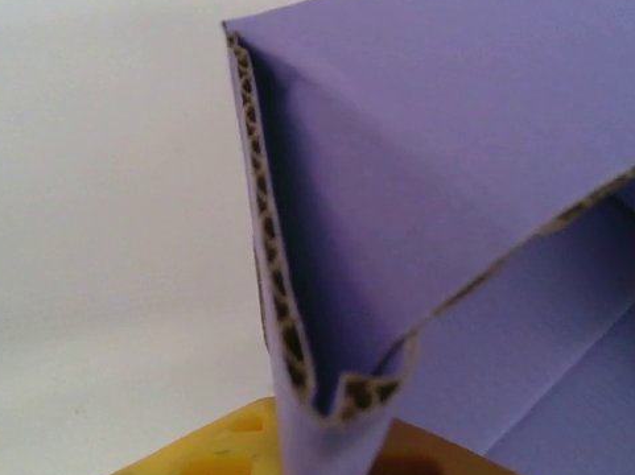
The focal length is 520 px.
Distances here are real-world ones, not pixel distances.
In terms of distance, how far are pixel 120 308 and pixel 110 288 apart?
0.037 feet

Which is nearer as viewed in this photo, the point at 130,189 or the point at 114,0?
the point at 130,189

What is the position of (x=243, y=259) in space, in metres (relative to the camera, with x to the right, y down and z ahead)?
(-0.039, 0.011, 0.271)

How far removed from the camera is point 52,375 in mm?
224

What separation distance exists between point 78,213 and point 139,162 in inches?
1.66

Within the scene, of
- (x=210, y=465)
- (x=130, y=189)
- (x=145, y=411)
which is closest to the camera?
(x=210, y=465)

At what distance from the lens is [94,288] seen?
0.244 metres

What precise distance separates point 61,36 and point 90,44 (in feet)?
0.055

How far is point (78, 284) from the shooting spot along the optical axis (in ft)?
0.796

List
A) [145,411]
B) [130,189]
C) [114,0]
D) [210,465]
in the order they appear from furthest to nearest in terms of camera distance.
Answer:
[114,0] > [130,189] > [145,411] > [210,465]

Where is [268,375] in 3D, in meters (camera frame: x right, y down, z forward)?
(-0.024, 0.067, 0.251)

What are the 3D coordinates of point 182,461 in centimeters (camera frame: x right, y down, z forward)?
(-1.8, 3.0, 6.9)

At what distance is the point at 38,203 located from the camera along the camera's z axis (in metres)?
0.252

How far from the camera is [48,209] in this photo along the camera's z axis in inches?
9.93

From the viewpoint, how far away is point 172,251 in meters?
0.262

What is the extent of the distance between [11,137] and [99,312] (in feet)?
0.348

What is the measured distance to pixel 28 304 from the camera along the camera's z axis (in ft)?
0.763

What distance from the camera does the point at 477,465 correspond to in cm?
6.9

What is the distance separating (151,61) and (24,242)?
0.427ft

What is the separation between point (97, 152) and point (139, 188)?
30 millimetres

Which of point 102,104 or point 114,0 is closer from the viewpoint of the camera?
point 102,104

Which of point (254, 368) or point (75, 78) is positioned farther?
point (75, 78)

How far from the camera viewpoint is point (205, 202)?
0.278 meters
